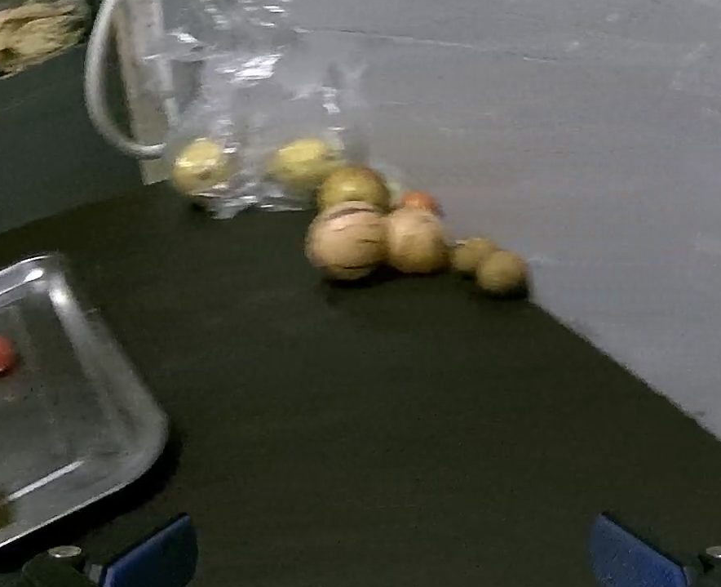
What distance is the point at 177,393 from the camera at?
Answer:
The z-distance from the camera to the point at 177,393 is 31.0 cm.
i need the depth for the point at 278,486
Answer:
The estimated depth of the point at 278,486 from the camera is 24.8 cm.
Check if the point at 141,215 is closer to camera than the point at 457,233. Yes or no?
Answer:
no
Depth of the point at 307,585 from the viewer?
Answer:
From where the picture was taken, the point at 307,585 is about 20.4 cm away.
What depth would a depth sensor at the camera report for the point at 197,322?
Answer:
The point at 197,322 has a depth from the camera of 36.8 cm.
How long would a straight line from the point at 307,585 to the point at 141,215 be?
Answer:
The vector from the point at 307,585 to the point at 141,215 has a length of 42.4 cm.
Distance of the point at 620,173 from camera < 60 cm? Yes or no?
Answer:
yes
